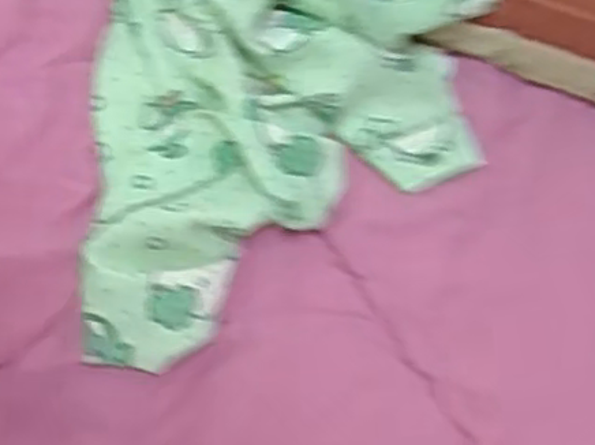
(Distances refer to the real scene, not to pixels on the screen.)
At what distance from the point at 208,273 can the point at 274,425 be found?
0.099 metres

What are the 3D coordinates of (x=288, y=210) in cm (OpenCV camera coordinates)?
(-0.6, -0.8, 55.3)

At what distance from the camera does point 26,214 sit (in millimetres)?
551

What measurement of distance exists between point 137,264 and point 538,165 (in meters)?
0.275

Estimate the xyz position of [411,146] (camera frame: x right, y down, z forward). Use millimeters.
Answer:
(76, -52, 599)

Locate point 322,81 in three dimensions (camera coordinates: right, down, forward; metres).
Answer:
(0.016, -0.094, 0.577)

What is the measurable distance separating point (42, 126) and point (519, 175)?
32.1cm

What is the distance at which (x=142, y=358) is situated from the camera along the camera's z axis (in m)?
0.531

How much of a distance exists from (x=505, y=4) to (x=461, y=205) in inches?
5.31

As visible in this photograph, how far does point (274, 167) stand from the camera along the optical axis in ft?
1.842

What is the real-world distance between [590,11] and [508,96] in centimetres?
7.9

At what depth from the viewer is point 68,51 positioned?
58.9 centimetres

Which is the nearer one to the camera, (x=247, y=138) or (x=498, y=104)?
(x=247, y=138)

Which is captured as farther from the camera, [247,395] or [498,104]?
[498,104]

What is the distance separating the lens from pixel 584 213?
59.8cm

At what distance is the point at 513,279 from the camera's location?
581mm

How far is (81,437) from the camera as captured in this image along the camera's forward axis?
0.537m

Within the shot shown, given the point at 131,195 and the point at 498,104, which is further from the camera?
the point at 498,104

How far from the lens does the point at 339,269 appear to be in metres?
0.583

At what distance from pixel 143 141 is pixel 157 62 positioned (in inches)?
2.10

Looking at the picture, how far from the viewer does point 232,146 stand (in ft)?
1.875
